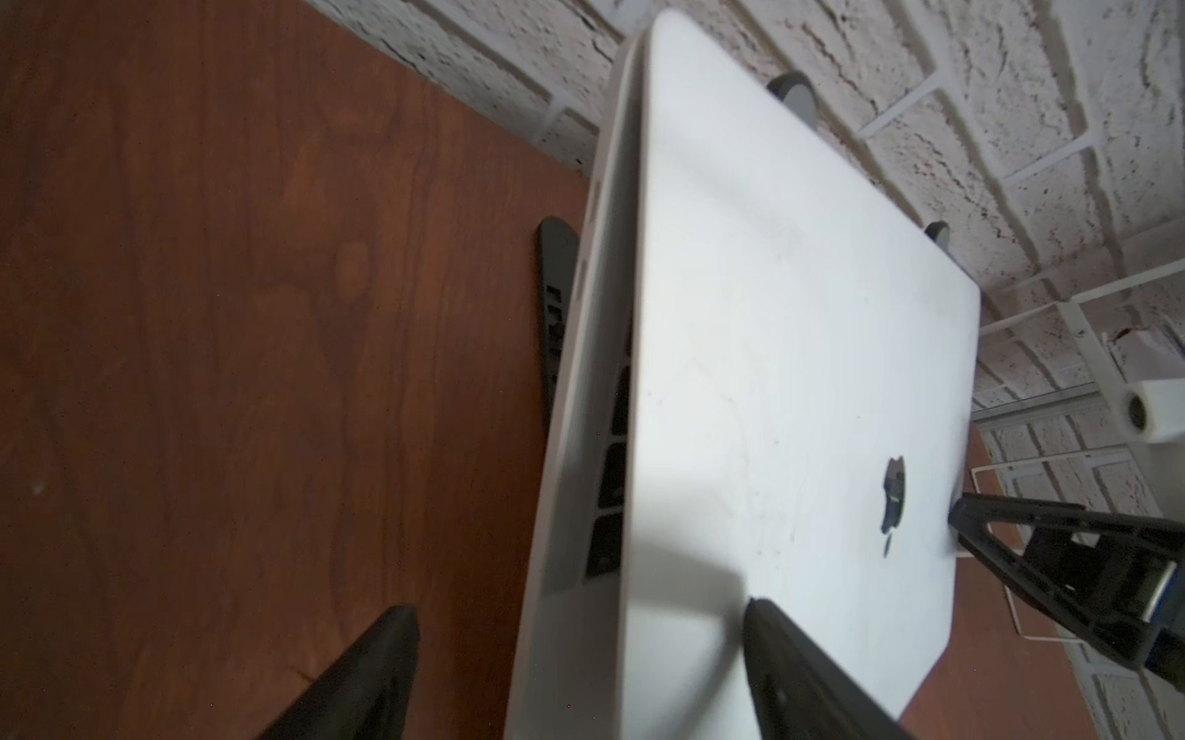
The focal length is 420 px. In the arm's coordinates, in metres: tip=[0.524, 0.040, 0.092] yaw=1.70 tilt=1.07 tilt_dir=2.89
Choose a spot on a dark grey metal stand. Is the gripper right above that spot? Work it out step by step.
Dark grey metal stand: pixel (552, 300)
Spot straight below the gripper: (584, 614)
Offset right in the picture ≈ 0.027 m (as if seen from straight overhead; perspective puts the point's pixel left of the landing spot)
Offset up in the picture ≈ 0.140 m
Picture right, in the arm's axes = (cos(yaw), sin(yaw)) = (cos(1.70), sin(1.70)) = (-0.129, 0.992)
Picture up, in the arm's axes = (-sin(yaw), cos(yaw)) = (-0.992, -0.129)
Move = offset right * picture right + offset up * picture up = 0.027 * (-0.129, 0.992) + 0.140 * (-0.992, -0.129) = (-0.142, 0.009) m
Goal = tip + move = (0.524, 0.040) + (-0.142, 0.009) = (0.382, 0.049) m
Distance to move = sqrt((-0.142)^2 + 0.009^2) = 0.142 m
Lined up (within 0.02 m)? 0.142 >= 0.02, so no
